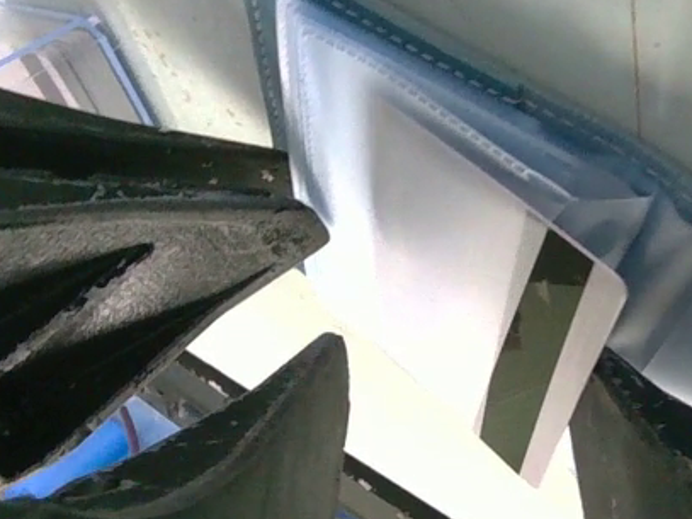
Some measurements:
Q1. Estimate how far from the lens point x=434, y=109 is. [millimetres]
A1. 111 millimetres from the camera.

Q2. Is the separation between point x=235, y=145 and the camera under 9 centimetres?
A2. Nope.

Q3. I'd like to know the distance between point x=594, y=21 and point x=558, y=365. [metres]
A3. About 0.058 metres apart.

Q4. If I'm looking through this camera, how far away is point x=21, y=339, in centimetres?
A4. Close to 14.8 centimetres.

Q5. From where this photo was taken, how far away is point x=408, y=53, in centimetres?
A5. About 11.8 centimetres from the camera.

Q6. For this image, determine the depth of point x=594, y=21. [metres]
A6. It's roughly 0.095 metres from the lens.

